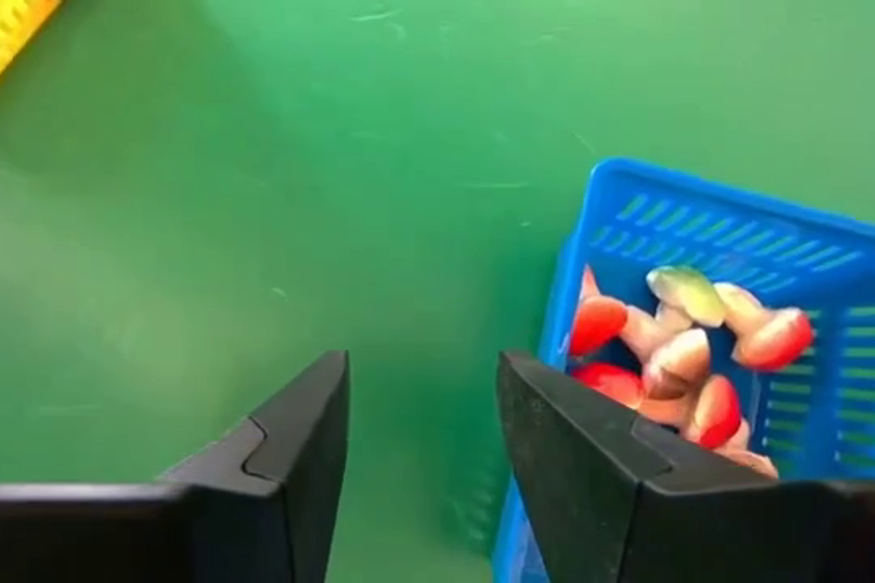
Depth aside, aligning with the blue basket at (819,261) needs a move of 13.7cm right and 0.3cm up.
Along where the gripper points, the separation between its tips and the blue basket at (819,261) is 7.4cm.
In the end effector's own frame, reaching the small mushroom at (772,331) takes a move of 12.7cm right, 2.3cm down and 7.4cm forward.
